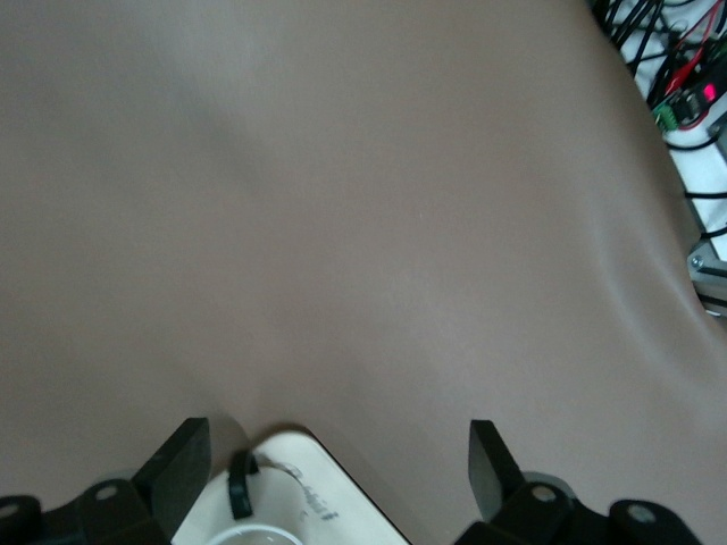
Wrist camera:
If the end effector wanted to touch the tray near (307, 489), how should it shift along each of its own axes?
2.0 inches left; 6.8 inches down; 10.1 inches forward
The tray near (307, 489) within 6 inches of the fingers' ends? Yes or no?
No
